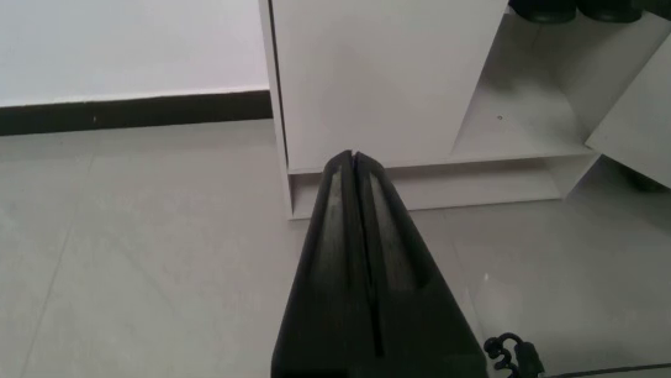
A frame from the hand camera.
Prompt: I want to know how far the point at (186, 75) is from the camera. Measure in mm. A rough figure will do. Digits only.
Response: 645

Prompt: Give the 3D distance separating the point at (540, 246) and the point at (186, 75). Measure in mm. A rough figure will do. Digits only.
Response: 618

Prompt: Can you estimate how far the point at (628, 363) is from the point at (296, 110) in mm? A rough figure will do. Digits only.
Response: 517

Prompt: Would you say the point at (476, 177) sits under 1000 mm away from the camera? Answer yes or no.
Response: yes

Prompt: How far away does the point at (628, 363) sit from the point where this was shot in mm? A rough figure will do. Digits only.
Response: 514

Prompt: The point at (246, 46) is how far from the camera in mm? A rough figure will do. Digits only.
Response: 621

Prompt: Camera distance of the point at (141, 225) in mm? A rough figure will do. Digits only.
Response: 594

